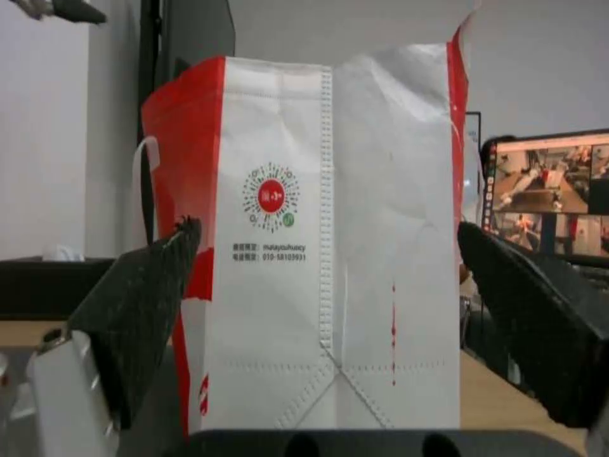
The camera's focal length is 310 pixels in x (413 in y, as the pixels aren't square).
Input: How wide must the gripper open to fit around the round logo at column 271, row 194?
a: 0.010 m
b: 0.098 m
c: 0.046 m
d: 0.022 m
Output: d: 0.022 m
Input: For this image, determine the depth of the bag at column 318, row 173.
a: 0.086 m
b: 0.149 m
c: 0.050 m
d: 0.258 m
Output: d: 0.258 m
